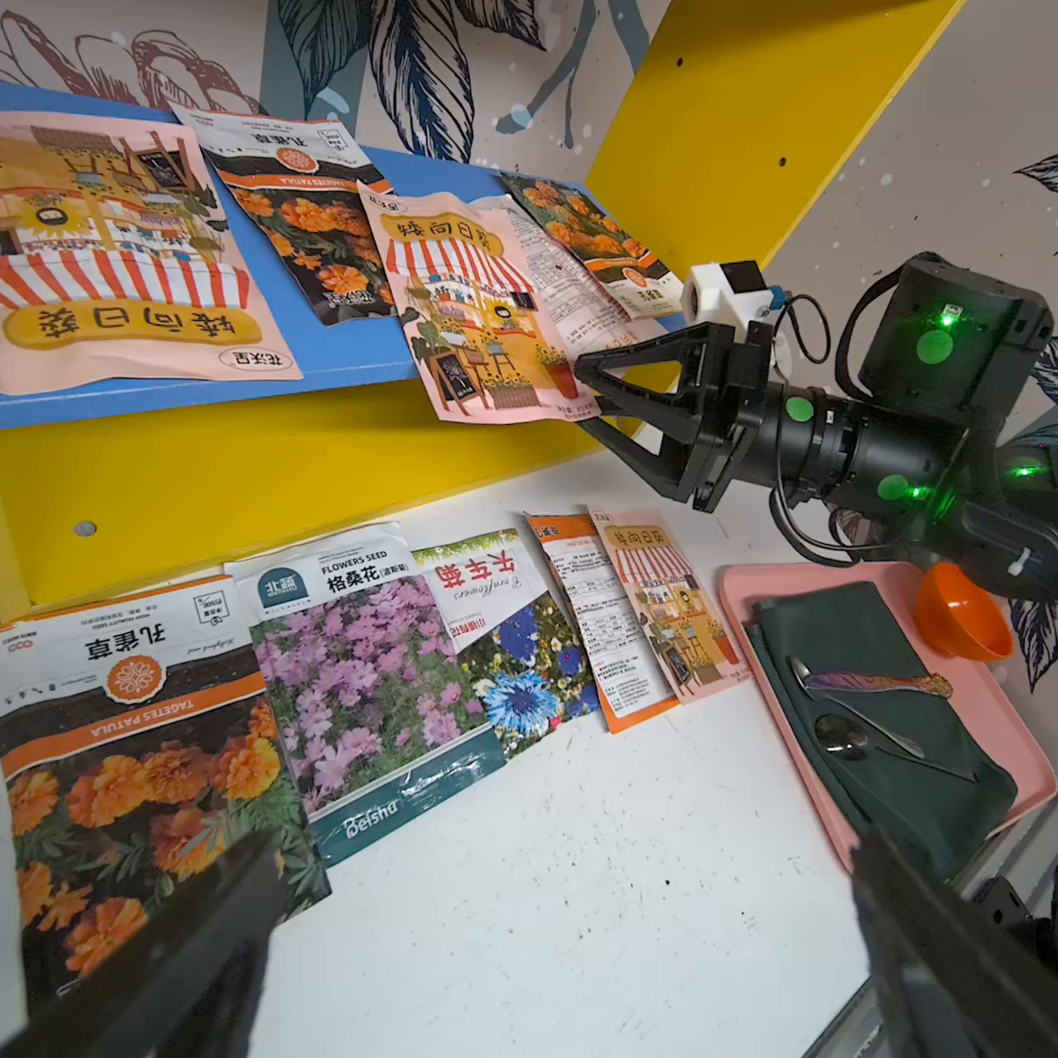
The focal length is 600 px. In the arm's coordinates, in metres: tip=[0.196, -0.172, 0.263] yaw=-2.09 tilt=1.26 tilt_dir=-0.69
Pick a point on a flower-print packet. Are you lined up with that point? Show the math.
Flower-print packet: pixel (133, 729)
Where the gripper would land if lowered straight down: (299, 1011)
Offset right in the image ≈ -0.106 m
Offset up in the image ≈ 0.097 m
Image right, in the arm's axes = (cos(yaw), sin(yaw)) = (cos(-2.09), sin(-2.09)) = (-0.496, -0.868)
Image up, in the arm's axes = (-sin(yaw), cos(yaw)) = (0.868, -0.496)
Move = offset right * image right + offset up * image up = -0.106 * (-0.496, -0.868) + 0.097 * (0.868, -0.496) = (0.137, 0.044) m
New position = tip + move = (0.196, -0.172) + (0.137, 0.044) = (0.333, -0.128) m
Distance to move = sqrt(0.137^2 + 0.044^2) = 0.144 m
Lined up (within 0.02 m)? 0.144 >= 0.02, so no
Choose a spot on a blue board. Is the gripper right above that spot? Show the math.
Blue board: pixel (351, 354)
Where the gripper would land if lowered straight down: (299, 1011)
Offset right in the image ≈ -0.066 m (measured in the arm's xy plane; from this camera angle, the point appears right of the landing spot)
Offset up in the image ≈ 0.233 m
Image right, in the arm's axes = (cos(yaw), sin(yaw)) = (cos(-2.09), sin(-2.09)) = (-0.496, -0.868)
Image up, in the arm's axes = (-sin(yaw), cos(yaw)) = (0.868, -0.496)
Move = offset right * image right + offset up * image up = -0.066 * (-0.496, -0.868) + 0.233 * (0.868, -0.496) = (0.235, -0.058) m
New position = tip + move = (0.196, -0.172) + (0.235, -0.058) = (0.431, -0.230) m
Distance to move = sqrt(0.235^2 + (-0.058)^2) = 0.242 m
Lined up (within 0.02 m)? 0.242 >= 0.02, so no
